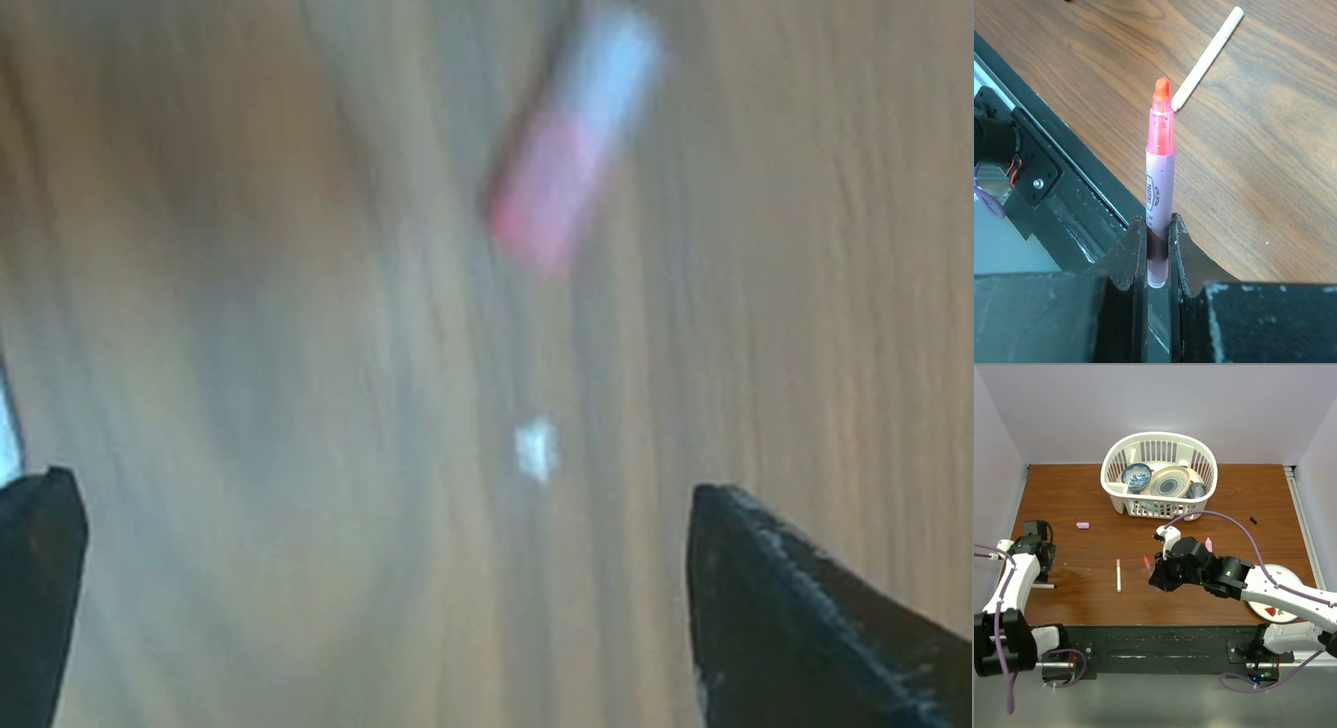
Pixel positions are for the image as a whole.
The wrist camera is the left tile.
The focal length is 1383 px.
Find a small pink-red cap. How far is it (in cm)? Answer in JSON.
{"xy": [567, 131], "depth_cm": 21.8}
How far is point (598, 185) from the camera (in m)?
0.22
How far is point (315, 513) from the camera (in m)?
0.23
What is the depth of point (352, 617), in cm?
23.2
